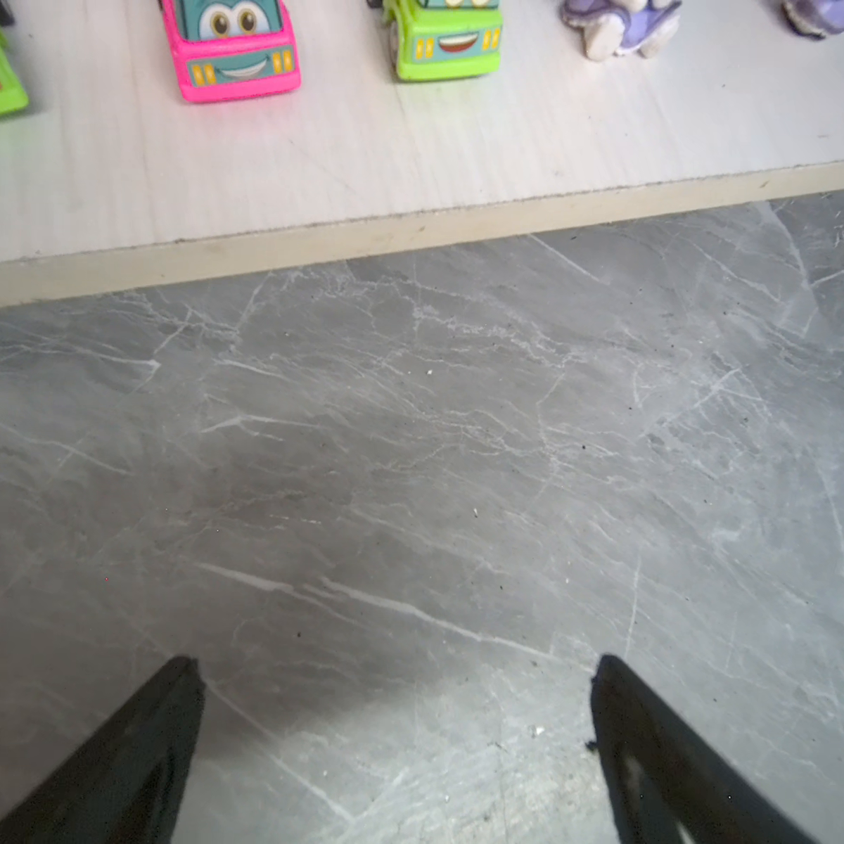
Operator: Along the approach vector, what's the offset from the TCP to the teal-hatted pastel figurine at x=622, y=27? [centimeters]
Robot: 11.3 cm.
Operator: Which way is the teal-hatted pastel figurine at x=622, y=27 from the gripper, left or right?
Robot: Right.
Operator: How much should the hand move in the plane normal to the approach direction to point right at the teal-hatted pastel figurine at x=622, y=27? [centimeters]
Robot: Right 6.7 cm and up 12.1 cm.
